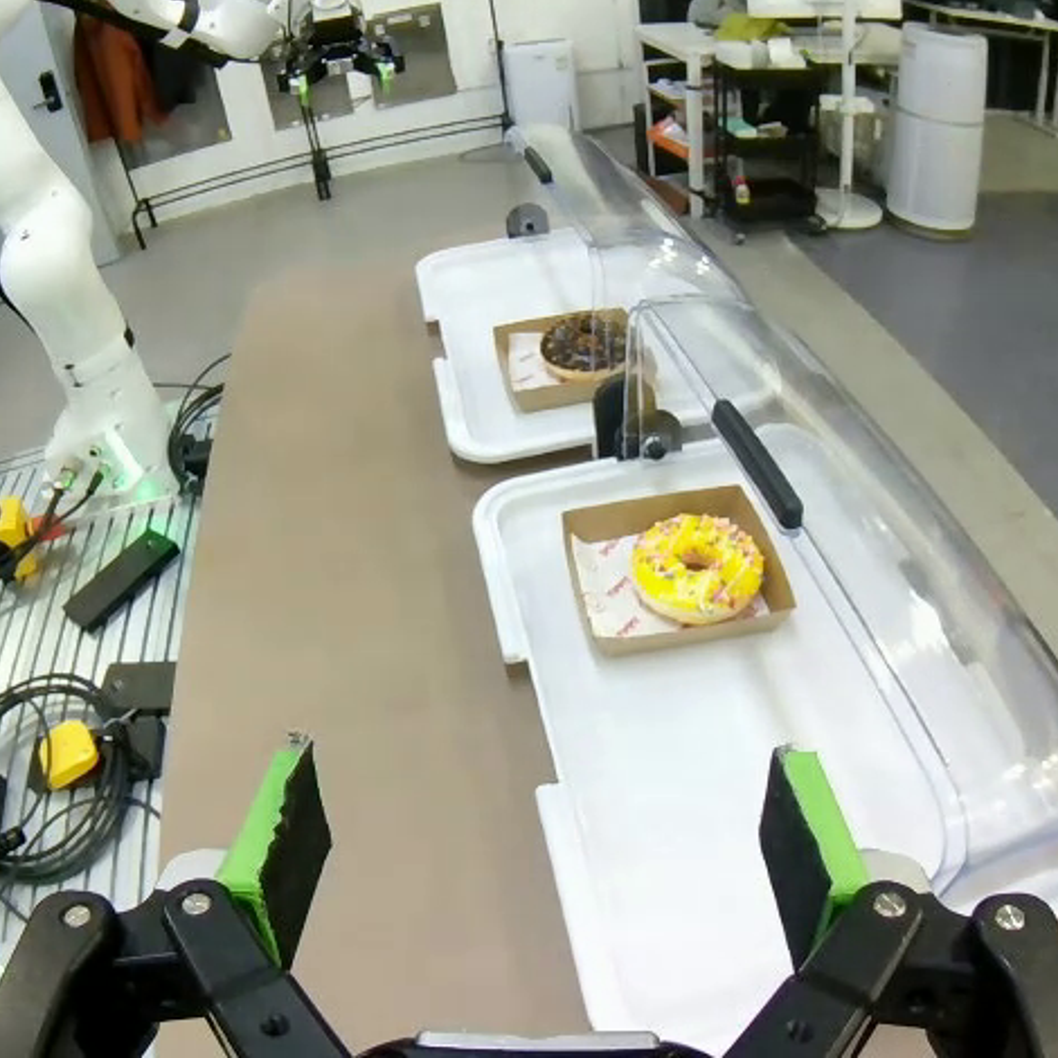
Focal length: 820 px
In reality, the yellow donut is 9.2 cm wide.
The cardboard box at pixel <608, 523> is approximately 14.9 cm in width.
